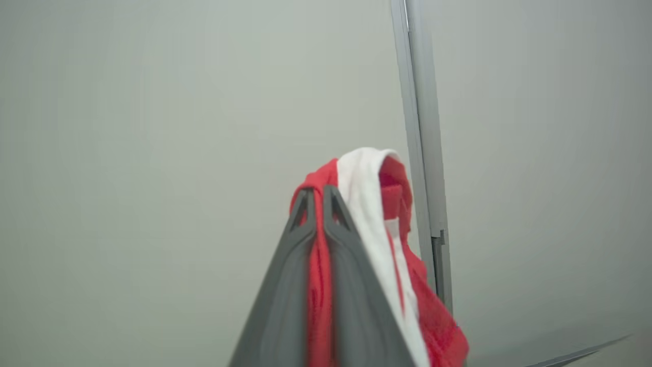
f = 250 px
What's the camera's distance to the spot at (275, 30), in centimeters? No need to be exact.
Somewhere near 45 cm.
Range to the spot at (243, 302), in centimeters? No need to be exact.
Maybe 51 cm.
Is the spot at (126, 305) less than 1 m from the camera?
Yes
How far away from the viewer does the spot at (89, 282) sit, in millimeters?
Its depth is about 467 mm.
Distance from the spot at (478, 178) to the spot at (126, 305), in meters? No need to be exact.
Around 0.77 m.
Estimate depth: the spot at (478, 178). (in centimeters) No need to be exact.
About 52 cm.
